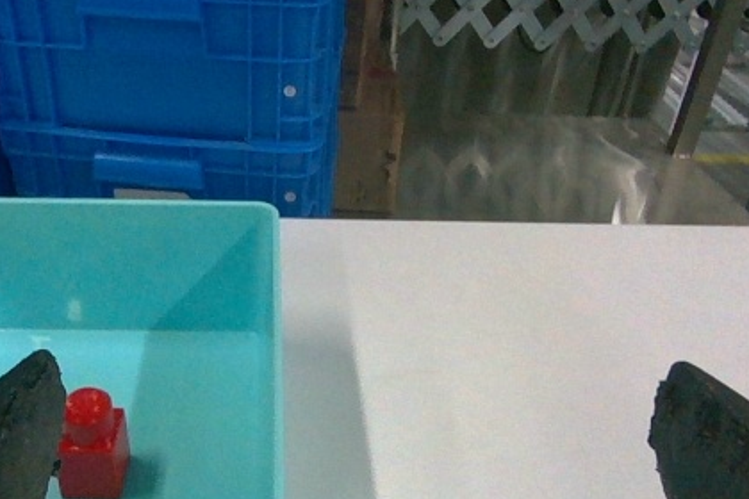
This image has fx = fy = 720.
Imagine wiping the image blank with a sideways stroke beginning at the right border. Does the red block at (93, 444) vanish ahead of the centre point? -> no
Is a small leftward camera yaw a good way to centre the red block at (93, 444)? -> yes
